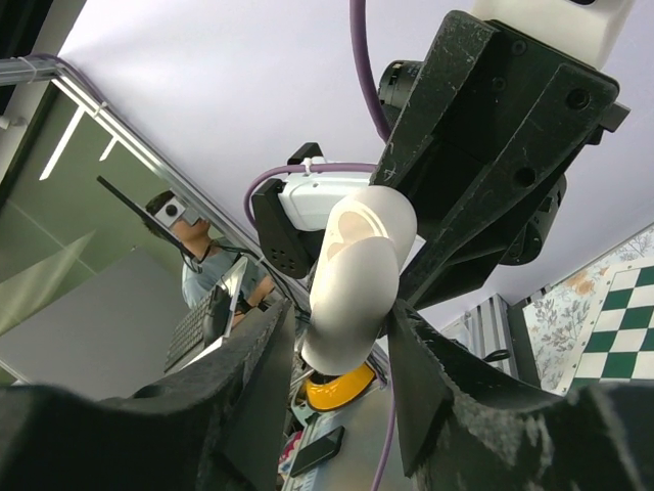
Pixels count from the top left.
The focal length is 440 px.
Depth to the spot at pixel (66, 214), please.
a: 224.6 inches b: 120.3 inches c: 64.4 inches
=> b
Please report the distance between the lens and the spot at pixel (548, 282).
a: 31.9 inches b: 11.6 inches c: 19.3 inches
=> a
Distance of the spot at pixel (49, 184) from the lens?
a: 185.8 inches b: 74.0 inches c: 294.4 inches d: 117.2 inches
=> d
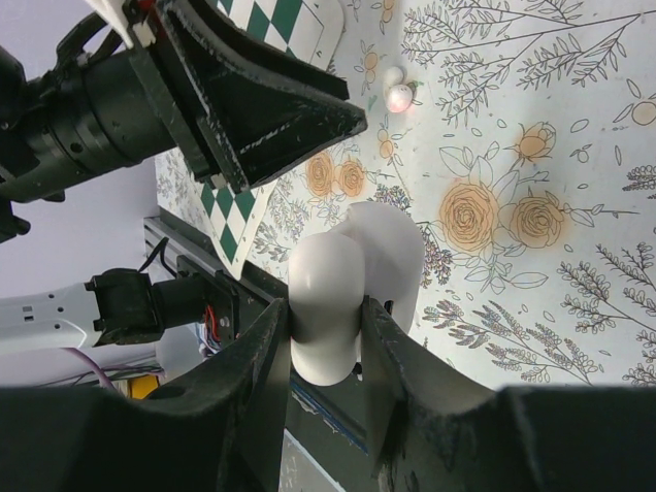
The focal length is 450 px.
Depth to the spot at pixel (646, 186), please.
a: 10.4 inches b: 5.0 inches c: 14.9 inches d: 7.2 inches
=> d
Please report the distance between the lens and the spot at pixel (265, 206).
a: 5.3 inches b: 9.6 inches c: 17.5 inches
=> c
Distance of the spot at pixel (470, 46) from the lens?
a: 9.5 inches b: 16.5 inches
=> a
